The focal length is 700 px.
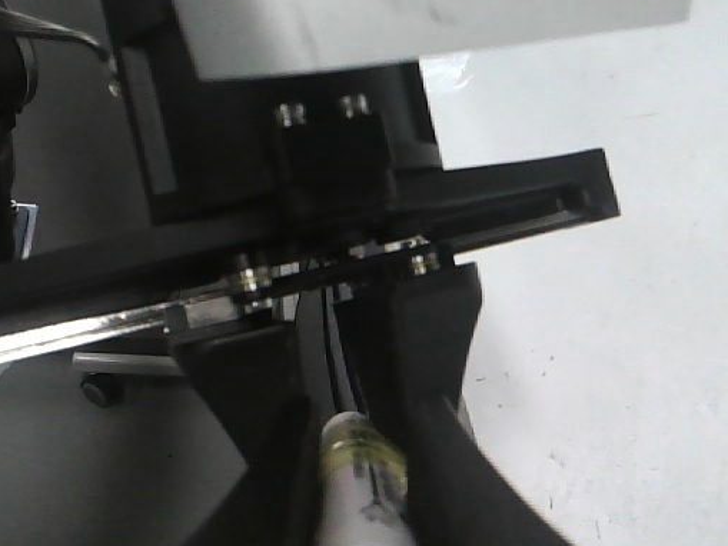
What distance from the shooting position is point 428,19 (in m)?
0.078

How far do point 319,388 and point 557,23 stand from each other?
12.2 cm

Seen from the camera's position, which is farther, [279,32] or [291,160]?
[291,160]

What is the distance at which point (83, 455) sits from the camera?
1155 millimetres

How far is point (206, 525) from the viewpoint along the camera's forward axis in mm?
78

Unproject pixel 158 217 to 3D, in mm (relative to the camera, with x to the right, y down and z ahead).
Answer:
(-38, -10, 131)

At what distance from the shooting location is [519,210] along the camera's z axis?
0.159 metres

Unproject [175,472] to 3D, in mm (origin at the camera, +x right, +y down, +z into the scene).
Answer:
(-303, 320, 1138)

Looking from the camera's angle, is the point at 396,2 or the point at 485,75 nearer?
the point at 396,2

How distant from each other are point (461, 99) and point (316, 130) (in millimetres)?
333

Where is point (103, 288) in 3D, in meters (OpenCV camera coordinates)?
(-0.048, 0.003, 0.129)

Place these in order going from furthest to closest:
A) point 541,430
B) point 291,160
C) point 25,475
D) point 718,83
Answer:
point 25,475 → point 718,83 → point 541,430 → point 291,160

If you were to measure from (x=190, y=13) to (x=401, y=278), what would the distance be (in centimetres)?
7.4

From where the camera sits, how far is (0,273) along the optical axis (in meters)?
0.117

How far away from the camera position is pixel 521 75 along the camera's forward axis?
41.7cm

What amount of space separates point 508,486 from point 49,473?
1.173m

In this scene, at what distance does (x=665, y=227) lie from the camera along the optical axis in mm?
305

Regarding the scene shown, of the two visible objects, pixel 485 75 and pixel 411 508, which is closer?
pixel 411 508

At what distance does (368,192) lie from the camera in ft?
0.402

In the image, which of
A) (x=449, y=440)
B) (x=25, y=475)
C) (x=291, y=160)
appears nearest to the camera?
(x=449, y=440)

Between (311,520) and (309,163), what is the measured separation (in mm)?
60

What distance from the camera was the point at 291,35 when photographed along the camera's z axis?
0.073 m

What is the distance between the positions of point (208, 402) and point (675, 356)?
0.661ft
